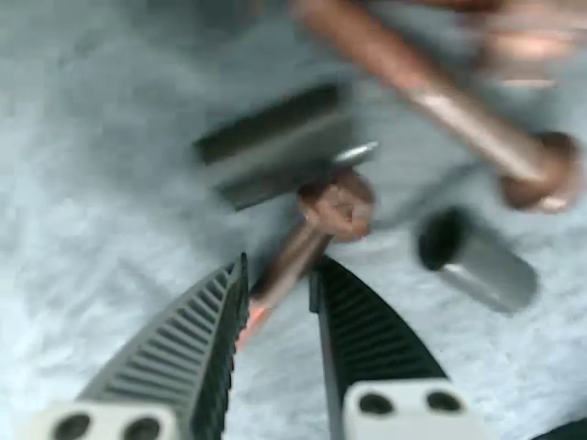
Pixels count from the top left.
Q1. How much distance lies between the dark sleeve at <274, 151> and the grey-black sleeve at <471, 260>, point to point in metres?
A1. roughly 0.067 m

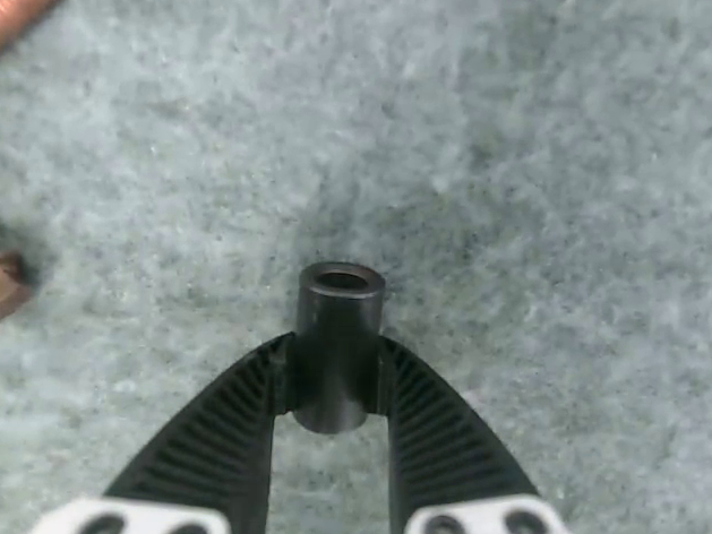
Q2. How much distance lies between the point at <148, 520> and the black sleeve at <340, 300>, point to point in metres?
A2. roughly 0.051 m

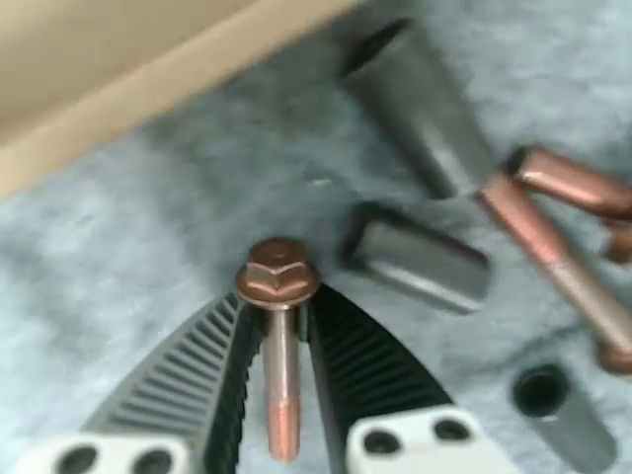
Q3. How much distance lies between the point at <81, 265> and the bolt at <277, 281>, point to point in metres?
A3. roughly 0.057 m

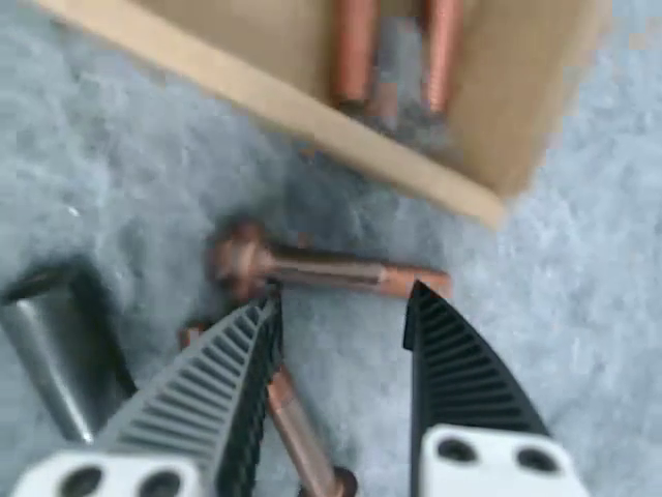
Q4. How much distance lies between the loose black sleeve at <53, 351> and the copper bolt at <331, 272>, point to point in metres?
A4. roughly 0.062 m

